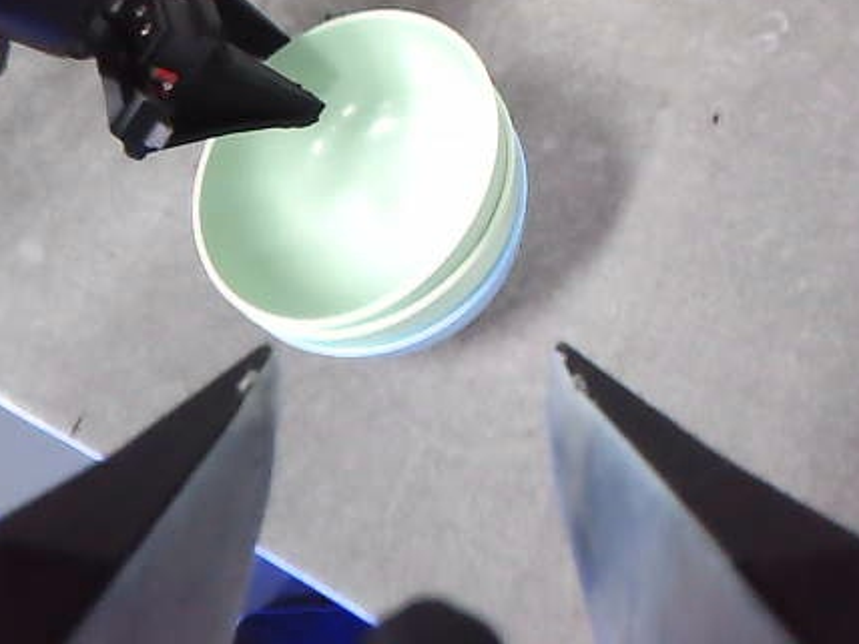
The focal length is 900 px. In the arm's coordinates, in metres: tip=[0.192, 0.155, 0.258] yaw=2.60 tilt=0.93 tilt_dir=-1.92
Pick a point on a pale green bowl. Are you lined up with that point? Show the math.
Pale green bowl: pixel (326, 221)
Going straight down, the gripper lands at: (572, 593)
Error right in the picture ≈ -0.095 m
Error up in the picture ≈ 0.153 m
Picture right, in the arm's axes = (cos(yaw), sin(yaw)) = (cos(2.60), sin(2.60)) = (-0.857, 0.516)
Picture up, in the arm's axes = (-sin(yaw), cos(yaw)) = (-0.516, -0.857)
Move = error right × picture right + error up × picture up = -0.095 × (-0.857, 0.516) + 0.153 × (-0.516, -0.857) = (0.002, -0.180) m
New position = tip + move = (0.192, 0.155) + (0.002, -0.180) = (0.194, -0.025) m
Length of the move = √(0.002² + (-0.180)²) = 0.180 m
Lined up (within 0.02 m)? 0.180 ≥ 0.02, so no
